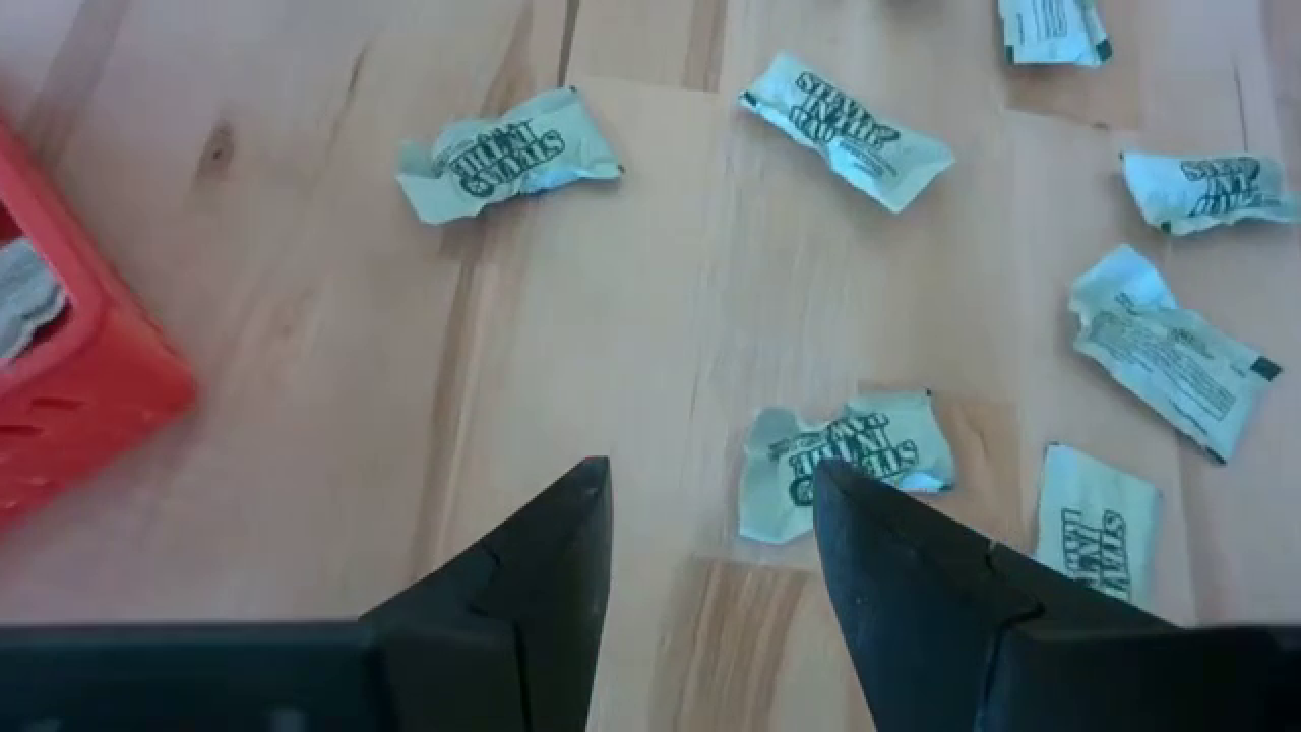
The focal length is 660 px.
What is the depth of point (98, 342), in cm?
9.8
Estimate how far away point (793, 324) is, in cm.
16.9
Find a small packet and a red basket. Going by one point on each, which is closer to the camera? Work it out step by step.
Small packet: at (883, 155), depth ~ 17.4 cm
Red basket: at (96, 385), depth ~ 11.2 cm
Comparison: 11.2 < 17.4
Closer: red basket
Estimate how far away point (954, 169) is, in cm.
18.7
